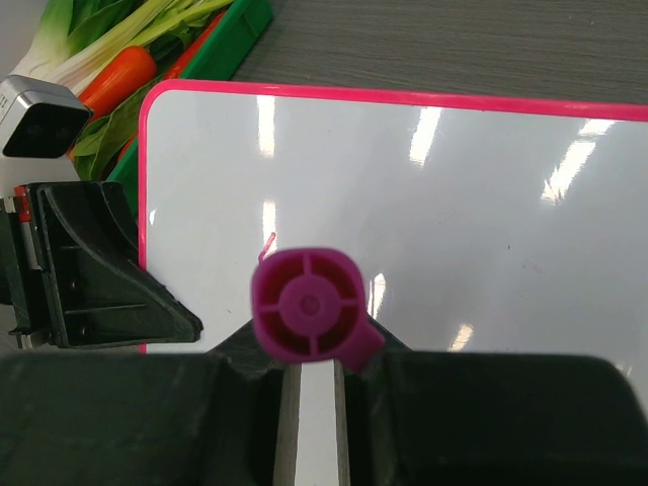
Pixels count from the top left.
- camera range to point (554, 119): 15 centimetres
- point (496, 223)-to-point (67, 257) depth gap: 7 centimetres
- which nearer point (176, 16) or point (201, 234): Point (201, 234)
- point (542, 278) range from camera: 16 centimetres
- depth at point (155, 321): 24 centimetres
